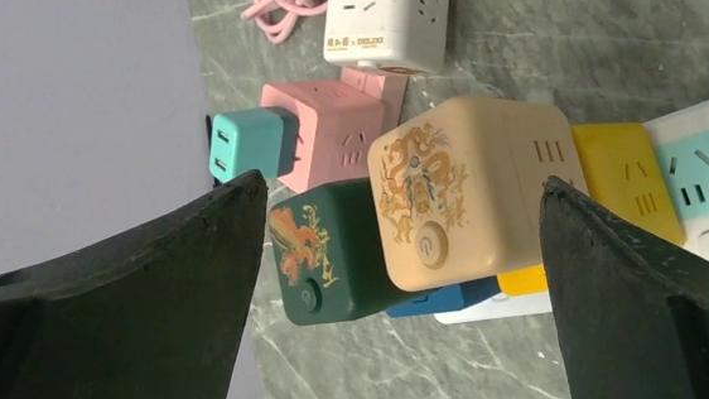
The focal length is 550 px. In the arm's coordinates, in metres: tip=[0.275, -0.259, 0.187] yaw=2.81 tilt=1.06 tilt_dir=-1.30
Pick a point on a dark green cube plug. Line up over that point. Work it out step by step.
Dark green cube plug: pixel (319, 250)
Going straight down, the gripper lands at: (468, 173)
Offset right in the image ≈ -0.080 m
Offset up in the image ≈ -0.043 m
Image right, in the arm's axes = (cos(yaw), sin(yaw)) = (cos(2.81), sin(2.81)) = (-0.946, 0.326)
Image up, in the arm's axes = (-sin(yaw), cos(yaw)) = (-0.326, -0.946)
Move = offset right · image right + offset up · image up = -0.080 · (-0.946, 0.326) + (-0.043) · (-0.326, -0.946) = (0.090, 0.015) m
Target = tip + move = (0.275, -0.259) + (0.090, 0.015) = (0.365, -0.244) m
Length of the move = √(0.090² + 0.015²) = 0.091 m
Lined up before moving (within 0.02 m)? 0.091 ≥ 0.02, so no
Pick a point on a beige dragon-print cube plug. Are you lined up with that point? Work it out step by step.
Beige dragon-print cube plug: pixel (472, 195)
Going straight down, the gripper lands at: (468, 173)
Offset right in the image ≈ 0.002 m
Offset up in the image ≈ -0.007 m
Image right, in the arm's axes = (cos(yaw), sin(yaw)) = (cos(2.81), sin(2.81)) = (-0.946, 0.326)
Image up, in the arm's axes = (-sin(yaw), cos(yaw)) = (-0.326, -0.946)
Move = offset right · image right + offset up · image up = 0.002 · (-0.946, 0.326) + (-0.007) · (-0.326, -0.946) = (0.000, 0.007) m
Target = tip + move = (0.275, -0.259) + (0.000, 0.007) = (0.275, -0.252) m
Length of the move = √(0.000² + 0.007²) = 0.007 m
Lined up (within 0.02 m)? 0.007 < 0.02, so yes
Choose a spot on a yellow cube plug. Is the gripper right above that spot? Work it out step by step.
Yellow cube plug: pixel (630, 181)
Going straight down, the gripper lands at: (468, 173)
Offset right in the image ≈ 0.012 m
Offset up in the image ≈ -0.013 m
Image right, in the arm's axes = (cos(yaw), sin(yaw)) = (cos(2.81), sin(2.81)) = (-0.946, 0.326)
Image up, in the arm's axes = (-sin(yaw), cos(yaw)) = (-0.326, -0.946)
Move = offset right · image right + offset up · image up = 0.012 · (-0.946, 0.326) + (-0.013) · (-0.326, -0.946) = (-0.007, 0.016) m
Target = tip + move = (0.275, -0.259) + (-0.007, 0.016) = (0.268, -0.243) m
Length of the move = √((-0.007)² + 0.016²) = 0.017 m
Lined up (within 0.02 m)? 0.017 < 0.02, so yes
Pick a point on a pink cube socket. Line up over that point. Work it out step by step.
Pink cube socket: pixel (327, 124)
Going straight down, the gripper lands at: (468, 173)
Offset right in the image ≈ -0.175 m
Offset up in the image ≈ -0.002 m
Image right, in the arm's axes = (cos(yaw), sin(yaw)) = (cos(2.81), sin(2.81)) = (-0.946, 0.326)
Image up, in the arm's axes = (-sin(yaw), cos(yaw)) = (-0.326, -0.946)
Move = offset right · image right + offset up · image up = -0.175 · (-0.946, 0.326) + (-0.002) · (-0.326, -0.946) = (0.166, -0.055) m
Target = tip + move = (0.275, -0.259) + (0.166, -0.055) = (0.441, -0.314) m
Length of the move = √(0.166² + (-0.055)²) = 0.175 m
Lined up before moving (within 0.02 m)? 0.175 ≥ 0.02, so no
